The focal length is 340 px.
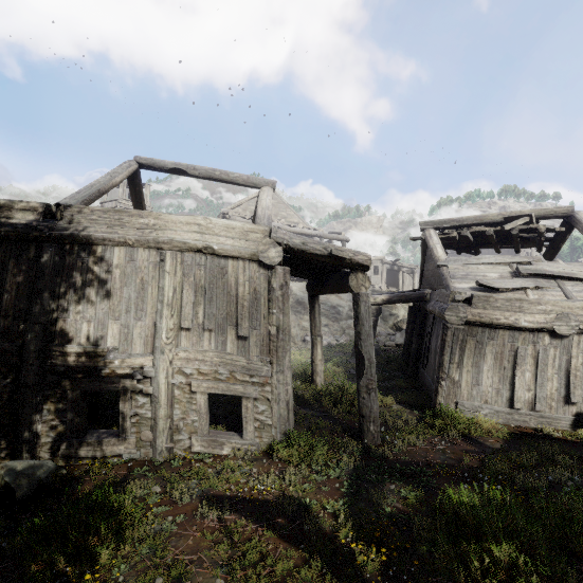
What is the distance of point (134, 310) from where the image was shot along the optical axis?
7013 millimetres

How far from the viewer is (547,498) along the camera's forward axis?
525cm

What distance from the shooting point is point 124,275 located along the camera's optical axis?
7.02 meters

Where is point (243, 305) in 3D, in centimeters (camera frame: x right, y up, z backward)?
(-104, -29, -732)

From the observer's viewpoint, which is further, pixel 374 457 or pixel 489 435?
pixel 489 435

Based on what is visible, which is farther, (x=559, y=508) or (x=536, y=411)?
(x=536, y=411)

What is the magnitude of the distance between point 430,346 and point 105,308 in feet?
32.1

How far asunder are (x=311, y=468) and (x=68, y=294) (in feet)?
19.4

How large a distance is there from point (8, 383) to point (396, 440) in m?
8.12

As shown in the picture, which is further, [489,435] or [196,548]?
[489,435]

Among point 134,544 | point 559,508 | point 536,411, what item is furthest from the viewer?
point 536,411

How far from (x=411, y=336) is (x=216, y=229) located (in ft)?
38.2

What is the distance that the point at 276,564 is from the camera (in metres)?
4.07

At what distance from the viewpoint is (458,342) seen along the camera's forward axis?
9093 millimetres

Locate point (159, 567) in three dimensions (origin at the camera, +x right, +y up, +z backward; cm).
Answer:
(-152, -317, -390)

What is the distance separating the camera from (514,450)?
7.39 meters

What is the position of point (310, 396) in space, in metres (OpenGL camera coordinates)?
(0.62, -3.49, -11.36)

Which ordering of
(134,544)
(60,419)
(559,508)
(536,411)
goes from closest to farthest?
(134,544)
(559,508)
(60,419)
(536,411)

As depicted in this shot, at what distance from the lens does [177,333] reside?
281 inches

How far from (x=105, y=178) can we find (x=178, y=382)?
6375 mm

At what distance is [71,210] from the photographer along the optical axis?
22.8 feet

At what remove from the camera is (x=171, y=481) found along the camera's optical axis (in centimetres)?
589

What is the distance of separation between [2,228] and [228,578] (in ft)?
24.0
